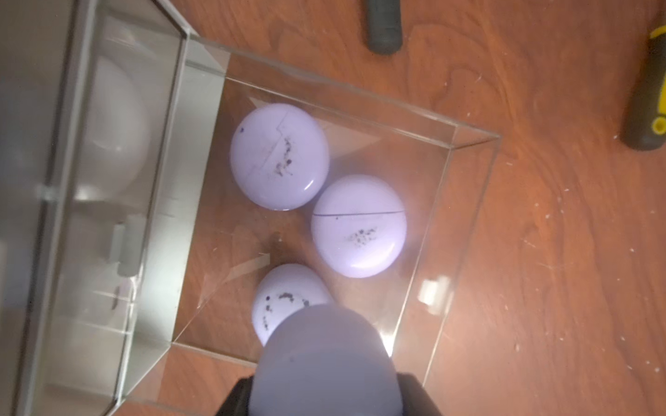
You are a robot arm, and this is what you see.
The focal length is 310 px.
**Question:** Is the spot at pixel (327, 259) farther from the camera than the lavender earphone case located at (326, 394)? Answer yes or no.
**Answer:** Yes.

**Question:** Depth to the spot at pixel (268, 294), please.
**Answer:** 15.6 cm.

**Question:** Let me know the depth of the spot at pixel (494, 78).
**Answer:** 17.7 cm.

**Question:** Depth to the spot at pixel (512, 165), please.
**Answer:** 18.2 cm.

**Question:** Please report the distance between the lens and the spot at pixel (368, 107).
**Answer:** 17.8 cm.

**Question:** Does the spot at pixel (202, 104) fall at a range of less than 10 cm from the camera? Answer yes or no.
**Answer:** No.

